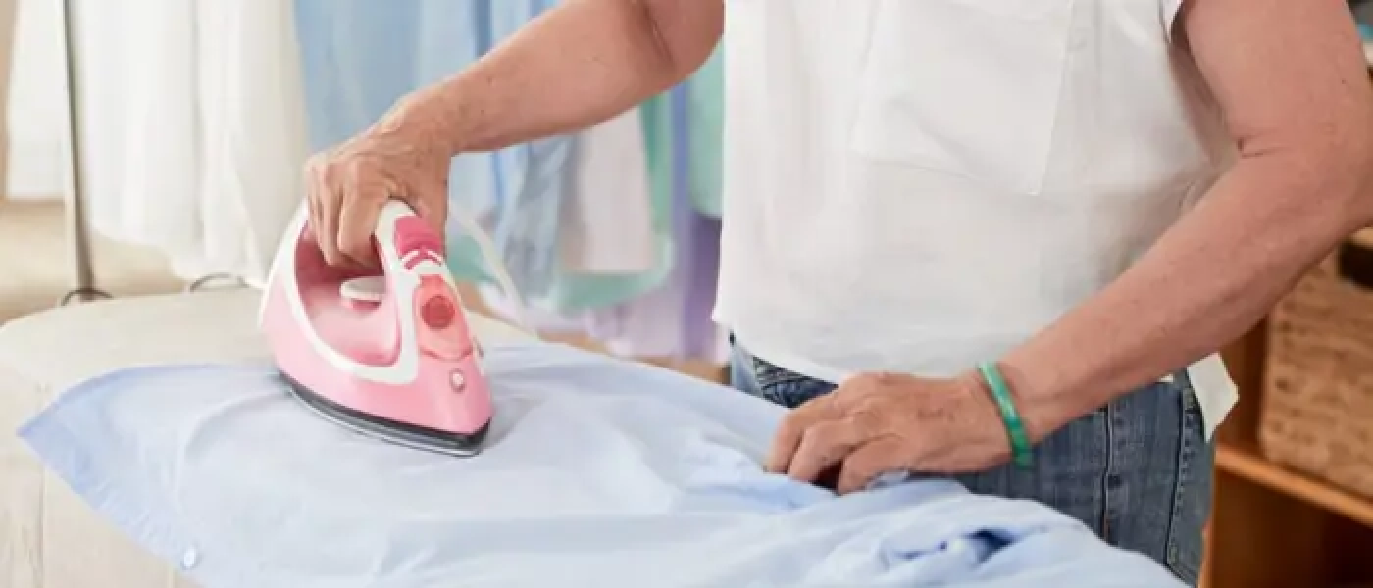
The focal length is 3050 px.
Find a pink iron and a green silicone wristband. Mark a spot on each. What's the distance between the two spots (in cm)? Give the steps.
Pink iron: pixel (379, 338), depth ≈ 233.1 cm
Green silicone wristband: pixel (1009, 414), depth ≈ 209.2 cm
Difference across the image ≈ 45.9 cm
Depth difference = 233.1 − 209.2 = 23.9 cm
Total distance = √(difference across the image² + depth difference²) = √(45.9² + 23.9²) = 51.7 cm
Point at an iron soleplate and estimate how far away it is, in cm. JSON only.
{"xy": [389, 426], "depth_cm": 226.1}
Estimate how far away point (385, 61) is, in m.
3.230
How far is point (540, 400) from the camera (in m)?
2.327
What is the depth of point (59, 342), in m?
2.952
